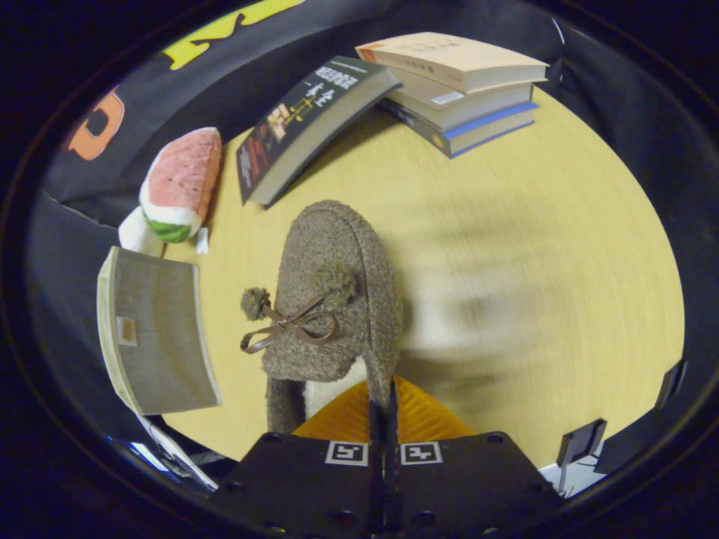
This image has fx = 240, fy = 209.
What's the distance from my viewpoint to the dark book at pixel <309, 120>?
Options: 0.227 m | 0.109 m | 0.052 m | 0.025 m
Answer: 0.227 m
What's the distance from my viewpoint to the desk at pixel <541, 247>?
Options: 0.106 m | 0.186 m
Answer: 0.186 m
What's the distance from my viewpoint to the spot at <211, 159>?
Options: 0.930 m | 0.585 m | 0.368 m
Answer: 0.368 m
What's the distance from my viewpoint to the spot at <592, 233>?
Options: 0.051 m | 0.290 m | 0.091 m | 0.163 m
Answer: 0.163 m
What's the distance from my viewpoint to the spot at <382, 231>?
Options: 0.254 m | 0.054 m | 0.117 m
Answer: 0.254 m
What's the distance from my viewpoint to the spot at <456, 223>?
Options: 0.225 m | 0.424 m
Answer: 0.225 m
Which of the spot at <381, 403> and the spot at <307, 152> is the camera farther from?
Options: the spot at <307, 152> | the spot at <381, 403>
Answer: the spot at <307, 152>
Guess how far the spot at <402, 227> is from the lens.
Options: 0.246 m | 0.112 m
Answer: 0.246 m
